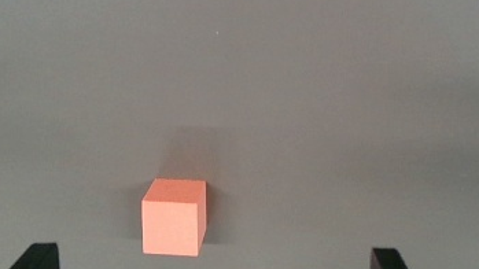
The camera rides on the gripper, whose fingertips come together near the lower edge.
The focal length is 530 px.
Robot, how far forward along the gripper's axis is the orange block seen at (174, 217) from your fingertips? 0.392 m
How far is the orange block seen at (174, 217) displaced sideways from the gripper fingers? left by 0.071 m
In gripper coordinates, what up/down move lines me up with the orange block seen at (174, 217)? down by 0.152 m
